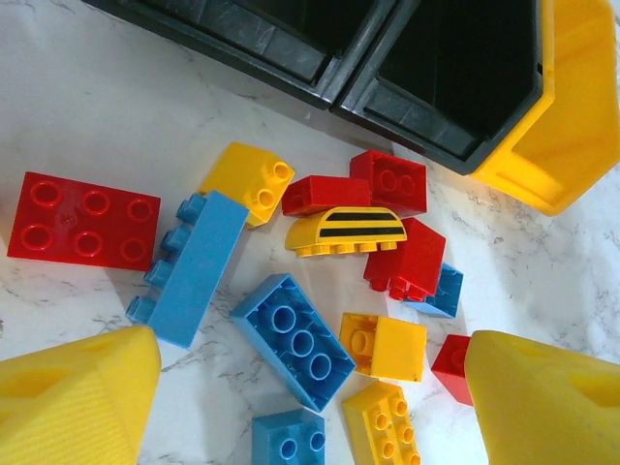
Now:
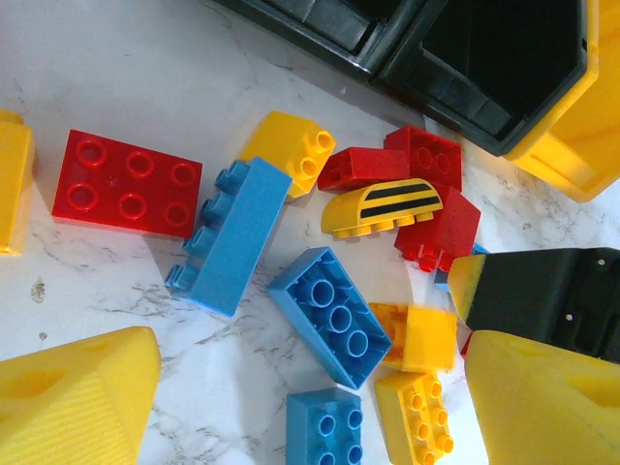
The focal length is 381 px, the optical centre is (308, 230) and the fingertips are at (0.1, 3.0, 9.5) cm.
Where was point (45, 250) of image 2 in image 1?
[3, 287]
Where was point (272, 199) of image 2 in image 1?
[229, 230]
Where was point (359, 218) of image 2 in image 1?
[319, 236]
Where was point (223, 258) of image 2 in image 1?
[180, 290]
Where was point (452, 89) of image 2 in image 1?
[414, 114]
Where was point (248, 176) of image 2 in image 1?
[204, 210]
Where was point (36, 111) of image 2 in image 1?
out of view
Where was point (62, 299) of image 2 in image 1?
[22, 334]
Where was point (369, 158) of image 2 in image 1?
[329, 186]
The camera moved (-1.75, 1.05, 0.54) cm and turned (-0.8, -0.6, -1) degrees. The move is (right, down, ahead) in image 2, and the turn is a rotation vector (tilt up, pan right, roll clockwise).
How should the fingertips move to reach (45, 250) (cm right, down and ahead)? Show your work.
Same point in image 1: (3, 287)
Lens distortion: small
With the camera's turn undone = (3, 287) rotated by (0.8, 0.6, 1) degrees = (9, 276)
Disparity in x = 9 - 45 = -36 px
Pixels from centre = 9 - 308 = -299 px
Depth = (focal length * move right - pixels from centre * move ahead) / disparity = (381 * (-1.75) - (-299) * 0.54) / (-36) = (-666.75 - (-161.46)) / (-36) = -505.29 / (-36) = 14.0 cm
Right of the camera ~ -9.8 cm
Down from the camera ~ 0.7 cm
Offset = (right, down, depth) - fingertips = (-9.8, 0.7, 14.0) - (0.1, 3.0, 9.5) = (-9.9, -2.3, 4.5) cm
Between the fingers? no
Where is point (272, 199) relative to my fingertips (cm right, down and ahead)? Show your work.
Same point in image 1: (229, 230)
Lens distortion: small
With the camera's turn undone = (229, 230) rotated by (0.8, 0.6, 1) degrees = (233, 223)
Disparity in x = 233 - 272 = -39 px
Pixels from centre = 233 - 308 = -75 px
Depth = (focal length * move right - pixels from centre * move ahead) / disparity = (381 * (-1.75) - (-75) * 0.54) / (-39) = (-666.75 - (-40.5)) / (-39) = -626.25 / (-39) = 16.1 cm
Right of the camera = (x - centre x) * depth / focal length = (272 - 308) * 16.1 / 381 = -1.5 cm
Down from the camera = (y - centre y) * depth / focal length = (199 - 230) * 16.1 / 381 = -1.3 cm
Offset = (right, down, depth) - fingertips = (-1.5, -1.3, 16.1) - (0.1, 3.0, 9.5) = (-1.6, -4.3, 6.6) cm
Between the fingers? no
